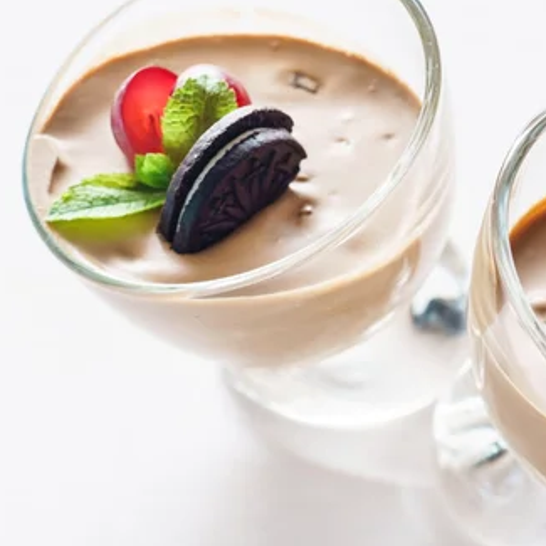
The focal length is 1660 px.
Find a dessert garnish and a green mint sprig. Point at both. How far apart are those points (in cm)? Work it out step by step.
Dessert garnish: at (187, 158), depth ≈ 36.9 cm
Green mint sprig: at (150, 165), depth ≈ 38.0 cm
Offset across the image ≈ 1.0 cm
Depth offset = 38.0 − 36.9 = 1.1 cm
Straight-line distance = √(offset across the image² + depth offset²) = √(1.0² + 1.1²) = 1.5 cm
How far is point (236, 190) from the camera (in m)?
0.369
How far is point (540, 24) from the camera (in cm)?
49.0
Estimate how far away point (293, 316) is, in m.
0.371
